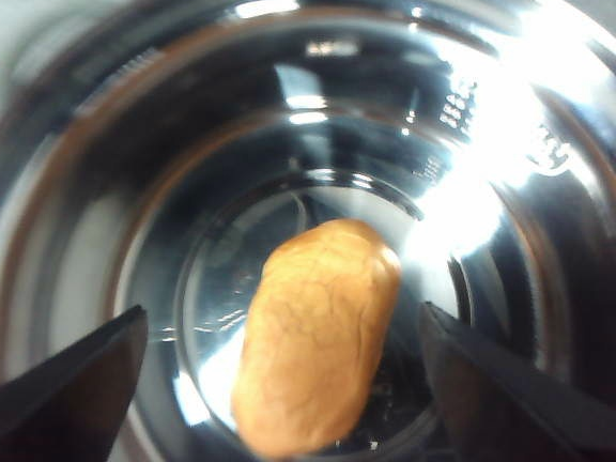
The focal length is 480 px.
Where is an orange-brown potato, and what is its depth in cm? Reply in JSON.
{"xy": [317, 339], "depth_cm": 15.8}
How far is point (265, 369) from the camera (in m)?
0.160
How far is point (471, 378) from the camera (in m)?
0.097
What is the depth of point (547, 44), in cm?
14.9
